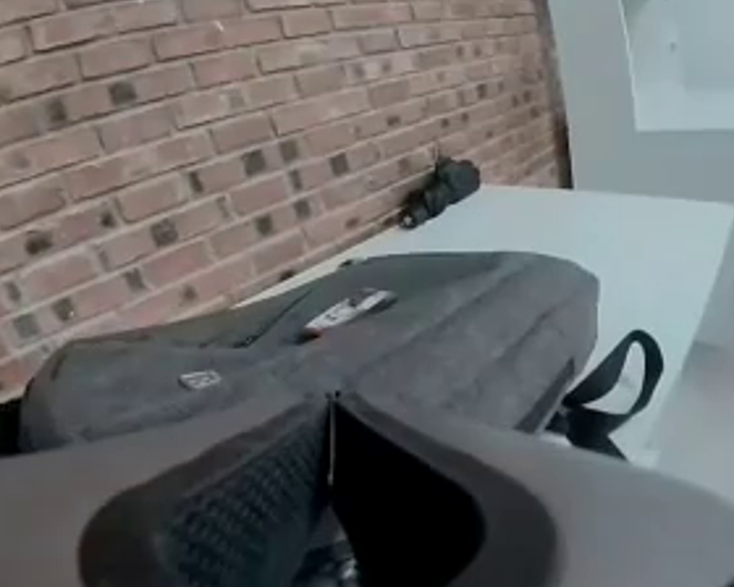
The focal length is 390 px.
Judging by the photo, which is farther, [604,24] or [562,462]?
[604,24]

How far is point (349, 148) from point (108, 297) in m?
0.538

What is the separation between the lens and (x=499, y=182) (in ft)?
3.760

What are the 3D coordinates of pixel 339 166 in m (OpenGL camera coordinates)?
(-0.055, 0.257, -0.775)

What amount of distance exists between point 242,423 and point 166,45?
0.653m

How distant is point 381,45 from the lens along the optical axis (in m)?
0.757

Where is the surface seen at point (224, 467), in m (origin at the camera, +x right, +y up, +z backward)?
(-0.027, -0.035, -0.074)

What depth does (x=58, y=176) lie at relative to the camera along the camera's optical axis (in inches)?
18.45

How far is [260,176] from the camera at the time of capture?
676mm

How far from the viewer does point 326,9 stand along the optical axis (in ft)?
2.137

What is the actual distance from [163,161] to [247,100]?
0.604 feet

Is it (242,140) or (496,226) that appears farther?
(496,226)

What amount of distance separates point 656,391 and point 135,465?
43.2 centimetres

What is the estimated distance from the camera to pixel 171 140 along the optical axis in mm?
558

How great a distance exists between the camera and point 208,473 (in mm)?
71

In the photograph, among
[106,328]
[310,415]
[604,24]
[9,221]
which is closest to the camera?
[310,415]

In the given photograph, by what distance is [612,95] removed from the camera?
1.072 meters

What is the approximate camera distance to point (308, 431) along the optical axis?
10.1cm

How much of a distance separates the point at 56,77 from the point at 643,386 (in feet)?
2.688

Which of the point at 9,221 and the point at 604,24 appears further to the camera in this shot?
the point at 604,24

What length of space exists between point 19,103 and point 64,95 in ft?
0.222

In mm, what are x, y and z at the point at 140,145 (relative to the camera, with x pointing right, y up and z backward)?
(-356, 220, -530)

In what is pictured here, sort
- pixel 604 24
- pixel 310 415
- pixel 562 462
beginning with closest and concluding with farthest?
1. pixel 562 462
2. pixel 310 415
3. pixel 604 24
